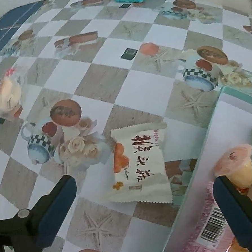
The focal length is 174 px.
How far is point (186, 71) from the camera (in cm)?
23.6
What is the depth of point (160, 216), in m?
0.17
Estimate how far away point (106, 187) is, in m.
0.18
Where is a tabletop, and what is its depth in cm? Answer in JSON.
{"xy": [99, 81], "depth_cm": 23.7}
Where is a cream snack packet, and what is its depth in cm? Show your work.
Position in the image: (140, 163)
Endpoints: (139, 124), (139, 201)
Size in the image = 201 − 124 = 77 px
True size ≈ 8.2 cm
Distance from the camera = focal length × true size / size in the image = 174 × 8.2 / 77 = 18.5 cm
